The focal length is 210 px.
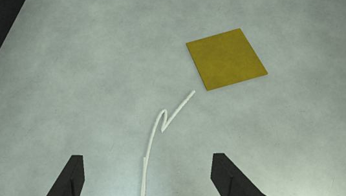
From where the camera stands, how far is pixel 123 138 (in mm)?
339

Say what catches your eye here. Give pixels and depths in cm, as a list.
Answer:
- tile (225,59): 40.9 cm

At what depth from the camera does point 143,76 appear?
391mm

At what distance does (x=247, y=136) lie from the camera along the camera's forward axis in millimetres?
353

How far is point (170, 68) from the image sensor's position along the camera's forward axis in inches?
15.79

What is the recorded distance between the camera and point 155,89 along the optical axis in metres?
0.381

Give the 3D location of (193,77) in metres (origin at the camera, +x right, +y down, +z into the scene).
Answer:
(0.034, -0.036, 0.394)

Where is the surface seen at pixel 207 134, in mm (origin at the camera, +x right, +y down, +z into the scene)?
(52, 58, 350)

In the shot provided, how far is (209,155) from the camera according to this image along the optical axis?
0.336m

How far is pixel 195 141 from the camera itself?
0.344 meters

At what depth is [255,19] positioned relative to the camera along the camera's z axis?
1.501 feet
